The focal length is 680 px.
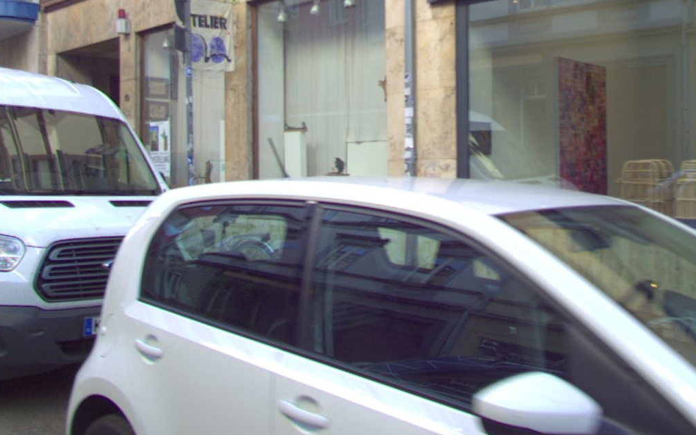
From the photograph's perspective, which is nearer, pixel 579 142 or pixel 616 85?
pixel 579 142

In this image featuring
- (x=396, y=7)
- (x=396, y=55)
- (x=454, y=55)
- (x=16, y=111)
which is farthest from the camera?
(x=396, y=55)

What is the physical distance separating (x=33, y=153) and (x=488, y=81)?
438cm

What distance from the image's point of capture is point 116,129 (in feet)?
20.1

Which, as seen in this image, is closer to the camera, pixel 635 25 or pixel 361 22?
pixel 361 22

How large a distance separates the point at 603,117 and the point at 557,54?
1.32 m

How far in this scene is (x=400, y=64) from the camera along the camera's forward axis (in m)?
7.05

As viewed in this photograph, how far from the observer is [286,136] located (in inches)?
376

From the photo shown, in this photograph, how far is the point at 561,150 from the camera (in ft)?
27.2

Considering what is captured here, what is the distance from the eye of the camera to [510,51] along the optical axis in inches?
293

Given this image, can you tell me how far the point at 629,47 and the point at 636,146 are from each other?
4.72ft

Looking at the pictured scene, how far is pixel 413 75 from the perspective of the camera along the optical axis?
6895 millimetres

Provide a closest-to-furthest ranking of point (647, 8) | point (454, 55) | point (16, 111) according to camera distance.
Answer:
point (16, 111)
point (454, 55)
point (647, 8)

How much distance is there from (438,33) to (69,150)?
12.2 feet

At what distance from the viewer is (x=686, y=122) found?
32.8ft

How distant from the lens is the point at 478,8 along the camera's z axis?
6.80 metres

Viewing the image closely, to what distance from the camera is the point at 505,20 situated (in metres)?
7.37

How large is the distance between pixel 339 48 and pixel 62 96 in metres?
3.85

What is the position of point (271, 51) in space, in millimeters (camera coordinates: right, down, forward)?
(-1027, -2202, 9267)

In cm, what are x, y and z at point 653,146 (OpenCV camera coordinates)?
(479, -107, 1039)

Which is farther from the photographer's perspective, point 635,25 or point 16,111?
point 635,25

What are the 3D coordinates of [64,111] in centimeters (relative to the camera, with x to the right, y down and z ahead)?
(-232, -86, 571)

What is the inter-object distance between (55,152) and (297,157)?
3207mm
